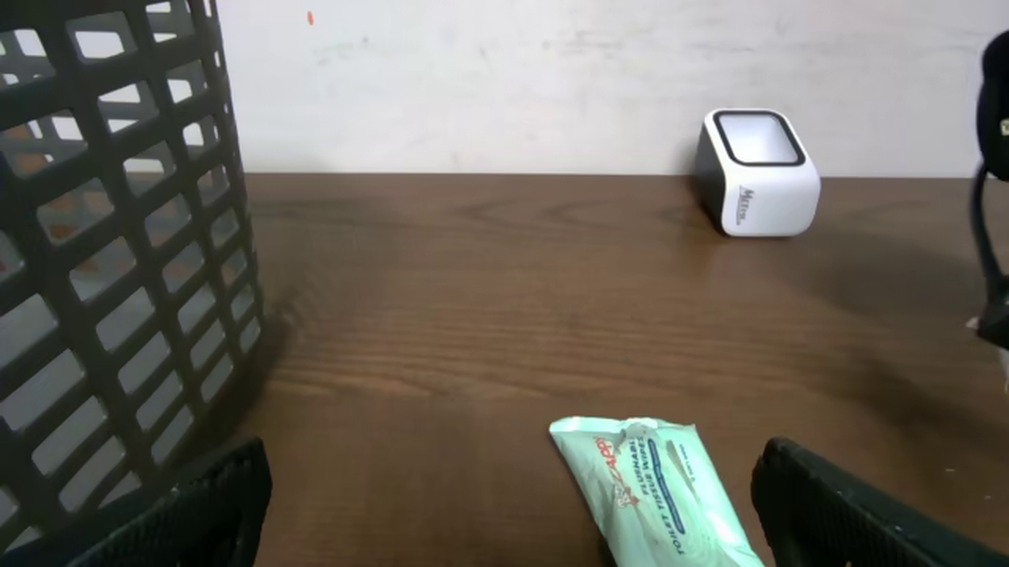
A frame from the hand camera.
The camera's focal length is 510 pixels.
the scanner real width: 5 in
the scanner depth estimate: 18 in
